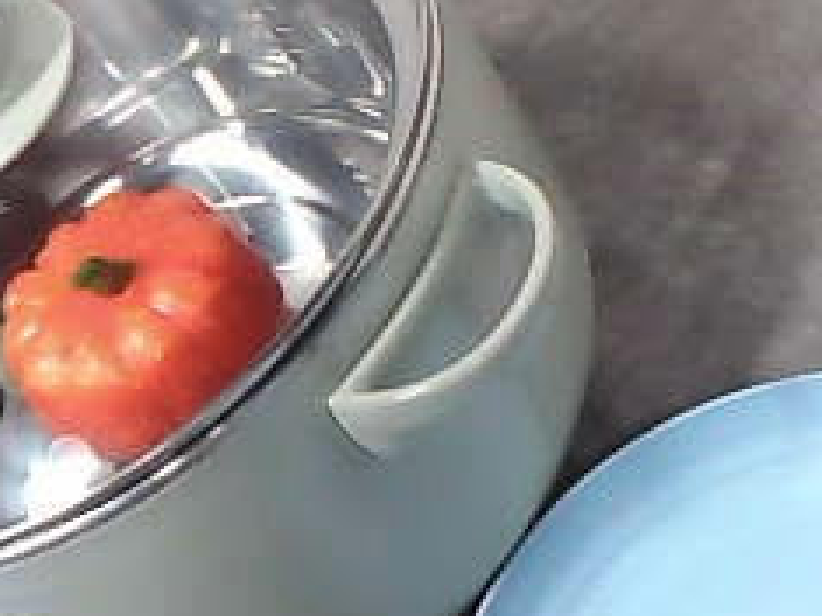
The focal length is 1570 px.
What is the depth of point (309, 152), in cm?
49.8
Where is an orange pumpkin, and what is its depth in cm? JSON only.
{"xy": [148, 302], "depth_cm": 41.9}
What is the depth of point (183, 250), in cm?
42.5
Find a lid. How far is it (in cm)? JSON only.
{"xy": [204, 22], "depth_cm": 47.8}
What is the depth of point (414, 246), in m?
0.362
